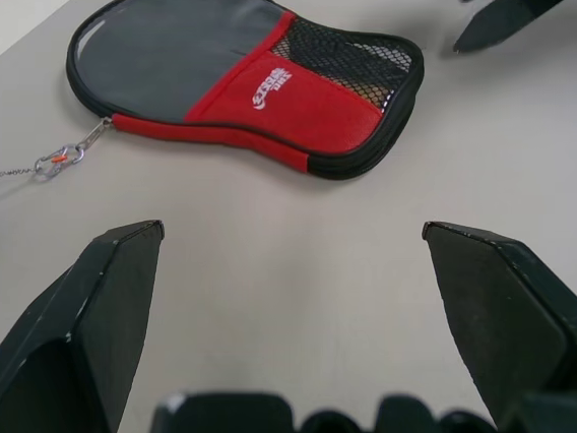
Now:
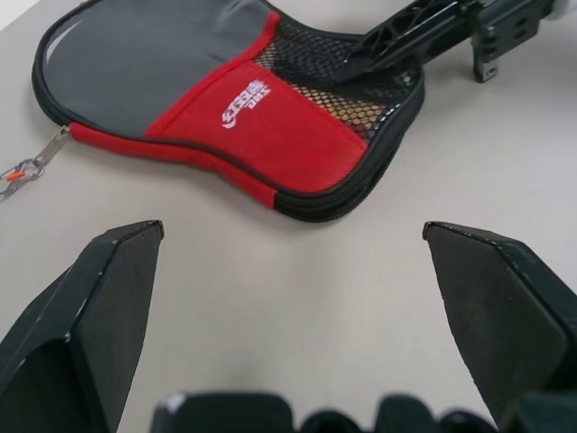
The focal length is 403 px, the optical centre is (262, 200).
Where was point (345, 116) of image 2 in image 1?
[361, 91]
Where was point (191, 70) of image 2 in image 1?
[216, 62]
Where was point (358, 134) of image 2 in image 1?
[373, 104]
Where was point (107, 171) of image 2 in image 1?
[147, 152]
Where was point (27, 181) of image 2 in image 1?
[69, 164]
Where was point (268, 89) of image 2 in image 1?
[290, 74]
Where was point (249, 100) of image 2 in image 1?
[274, 83]
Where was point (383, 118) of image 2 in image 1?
[393, 90]
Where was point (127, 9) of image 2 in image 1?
[148, 12]
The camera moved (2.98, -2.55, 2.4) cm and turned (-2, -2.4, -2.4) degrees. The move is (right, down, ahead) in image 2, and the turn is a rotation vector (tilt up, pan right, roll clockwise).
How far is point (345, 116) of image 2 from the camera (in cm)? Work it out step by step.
Match in image 1: (361, 91)
Lens distortion: small
With the camera's turn undone = (361, 91) rotated by (2, 2.4, 2.4) degrees = (385, 79)
Disparity in x = 385 - 345 = 40 px
Pixels from centre = 385 - 262 = 123 px
Depth = (focal length × move right - pixels from centre × move ahead) / disparity = (403 × 2.98 - 123 × 2.4) / 40 = (1200.94 - 295.2) / 40 = 905.74 / 40 = 22.6 cm
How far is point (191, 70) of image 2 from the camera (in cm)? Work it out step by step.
Match in image 1: (216, 62)
Lens distortion: small
With the camera's turn undone = (216, 62) rotated by (2, 2.4, 2.4) degrees = (239, 45)
Disparity in x = 239 - 191 = 48 px
Pixels from centre = 239 - 262 = -23 px
Depth = (focal length × move right - pixels from centre × move ahead) / disparity = (403 × 2.98 - (-23) × 2.4) / 48 = (1200.94 - (-55.2)) / 48 = 1256.14 / 48 = 26.2 cm
